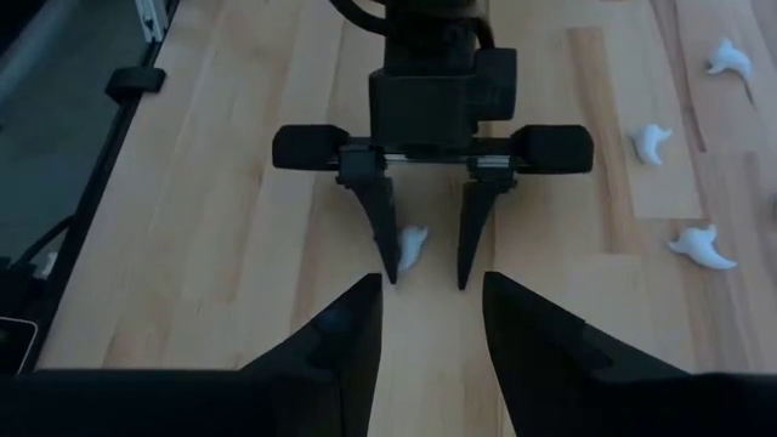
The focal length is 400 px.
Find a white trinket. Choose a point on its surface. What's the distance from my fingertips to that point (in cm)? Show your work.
Where the fingertips would meet: pixel (429, 287), depth ≈ 10.9 cm
White trinket: pixel (413, 247), depth ≈ 27.9 cm
Ahead = object depth - fingertip depth = 27.9 - 10.9 = 17.0 cm
Right of the fingertips ≈ 0.5 cm
Down from the fingertips ≈ 0.1 cm
Straight-line distance = sqrt(ahead^2 + right^2 + down^2) = sqrt(17.0^2 + 0.5^2 + 0.1^2) = 17.0 cm
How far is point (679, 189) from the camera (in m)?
0.268
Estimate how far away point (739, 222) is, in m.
0.254
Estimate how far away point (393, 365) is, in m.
0.250
